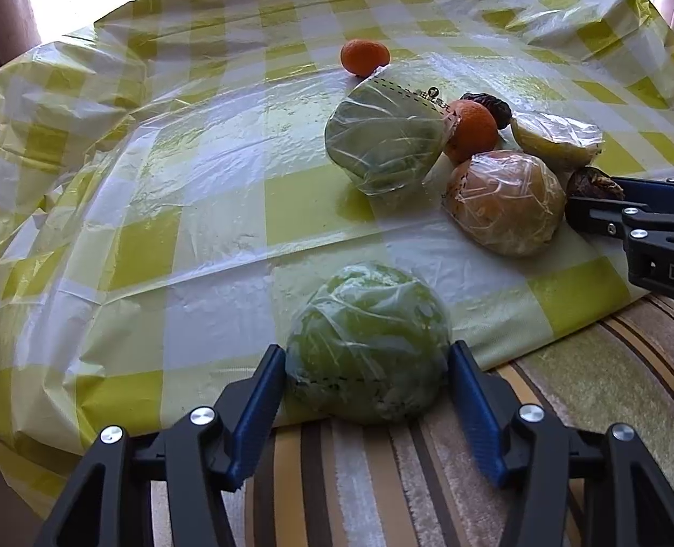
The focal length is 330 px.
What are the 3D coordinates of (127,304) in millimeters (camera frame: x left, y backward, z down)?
(116, -156, 17)

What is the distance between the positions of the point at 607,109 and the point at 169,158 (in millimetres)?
419

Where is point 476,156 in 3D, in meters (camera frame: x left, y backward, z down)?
(-0.067, -0.143, -0.057)

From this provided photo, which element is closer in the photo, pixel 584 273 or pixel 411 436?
pixel 411 436

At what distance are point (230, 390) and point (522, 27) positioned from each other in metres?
0.571

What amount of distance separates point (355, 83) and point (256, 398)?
27.9 cm

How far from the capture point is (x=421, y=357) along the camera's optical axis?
9.8cm

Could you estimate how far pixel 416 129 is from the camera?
0.490ft

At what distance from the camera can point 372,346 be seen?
0.314 ft

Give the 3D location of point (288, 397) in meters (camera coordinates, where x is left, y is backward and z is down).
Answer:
(0.019, -0.117, 0.046)

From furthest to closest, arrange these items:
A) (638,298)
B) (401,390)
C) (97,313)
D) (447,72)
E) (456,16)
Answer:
(456,16) > (447,72) > (97,313) > (638,298) > (401,390)

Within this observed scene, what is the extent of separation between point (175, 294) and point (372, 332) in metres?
0.111

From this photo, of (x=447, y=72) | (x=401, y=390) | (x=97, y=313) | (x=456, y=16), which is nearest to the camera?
(x=401, y=390)

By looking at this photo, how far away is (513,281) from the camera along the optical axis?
0.133 meters

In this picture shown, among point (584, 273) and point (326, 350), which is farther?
point (584, 273)

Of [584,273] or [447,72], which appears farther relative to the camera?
[447,72]

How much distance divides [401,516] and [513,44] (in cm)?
52.7

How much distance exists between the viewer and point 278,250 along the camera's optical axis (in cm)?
16.2

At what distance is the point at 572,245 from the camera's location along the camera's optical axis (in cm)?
13.9

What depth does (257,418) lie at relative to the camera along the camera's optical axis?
0.279 ft

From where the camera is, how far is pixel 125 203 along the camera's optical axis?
0.210 meters

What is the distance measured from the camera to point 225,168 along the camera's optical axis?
8.42 inches

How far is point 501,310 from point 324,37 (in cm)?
44.5
